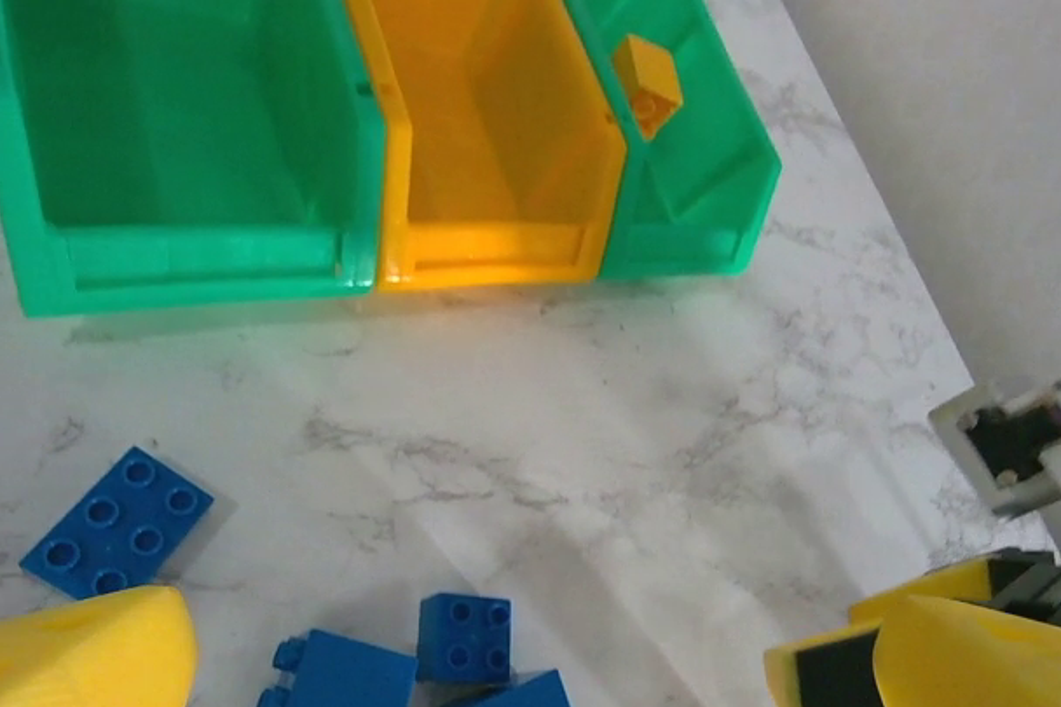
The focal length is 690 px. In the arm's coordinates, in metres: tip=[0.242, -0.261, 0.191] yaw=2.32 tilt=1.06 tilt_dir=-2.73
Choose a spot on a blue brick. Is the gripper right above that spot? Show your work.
Blue brick: pixel (342, 693)
Spot straight below the gripper: (293, 689)
Gap right in the image ~ 0.016 m
Gap up in the image ~ 0.000 m
Image right, in the arm's axes = (cos(yaw), sin(yaw)) = (cos(2.32), sin(2.32)) = (-0.681, 0.732)
Image up, in the arm's axes = (-sin(yaw), cos(yaw)) = (-0.732, -0.681)
Move = gap right * image right + gap up * image up = 0.016 * (-0.681, 0.732) + 0.000 * (-0.732, -0.681) = (-0.011, 0.012) m
Goal = tip + move = (0.242, -0.261) + (-0.011, 0.012) = (0.231, -0.249) m
Distance to move = sqrt((-0.011)**2 + 0.012**2) = 0.016 m
Lined up (within 0.02 m)? 0.016 < 0.02, so yes
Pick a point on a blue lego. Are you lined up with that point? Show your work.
Blue lego: pixel (109, 545)
Spot straight below the gripper: (293, 689)
Gap right in the image ~ -0.059 m
Gap up in the image ~ 0.039 m
Image right, in the arm's axes = (cos(yaw), sin(yaw)) = (cos(2.32), sin(2.32)) = (-0.681, 0.732)
Image up, in the arm's axes = (-sin(yaw), cos(yaw)) = (-0.732, -0.681)
Move = gap right * image right + gap up * image up = -0.059 * (-0.681, 0.732) + 0.039 * (-0.732, -0.681) = (0.012, -0.070) m
Goal = tip + move = (0.242, -0.261) + (0.012, -0.070) = (0.254, -0.331) m
Distance to move = sqrt(0.012**2 + (-0.070)**2) = 0.071 m
Lined up (within 0.02 m)? 0.071 >= 0.02, so no
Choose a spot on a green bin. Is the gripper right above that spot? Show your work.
Green bin: pixel (184, 149)
Spot straight below the gripper: (293, 689)
Gap right in the image ~ -0.076 m
Gap up in the image ~ 0.214 m
Image right, in the arm's axes = (cos(yaw), sin(yaw)) = (cos(2.32), sin(2.32)) = (-0.681, 0.732)
Image up, in the arm's axes = (-sin(yaw), cos(yaw)) = (-0.732, -0.681)
Move = gap right * image right + gap up * image up = -0.076 * (-0.681, 0.732) + 0.214 * (-0.732, -0.681) = (-0.105, -0.201) m
Goal = tip + move = (0.242, -0.261) + (-0.105, -0.201) = (0.137, -0.462) m
Distance to move = sqrt((-0.105)**2 + (-0.201)**2) = 0.227 m
Lined up (within 0.02 m)? 0.227 >= 0.02, so no
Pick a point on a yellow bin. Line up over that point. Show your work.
Yellow bin: pixel (505, 140)
Spot straight below the gripper: (293, 689)
Gap right in the image ~ 0.071 m
Gap up in the image ~ 0.288 m
Image right, in the arm's axes = (cos(yaw), sin(yaw)) = (cos(2.32), sin(2.32)) = (-0.681, 0.732)
Image up, in the arm's axes = (-sin(yaw), cos(yaw)) = (-0.732, -0.681)
Move = gap right * image right + gap up * image up = 0.071 * (-0.681, 0.732) + 0.288 * (-0.732, -0.681) = (-0.259, -0.144) m
Goal = tip + move = (0.242, -0.261) + (-0.259, -0.144) = (-0.017, -0.405) m
Distance to move = sqrt((-0.259)**2 + (-0.144)**2) = 0.296 m
Lined up already (within 0.02 m)? 0.296 >= 0.02, so no
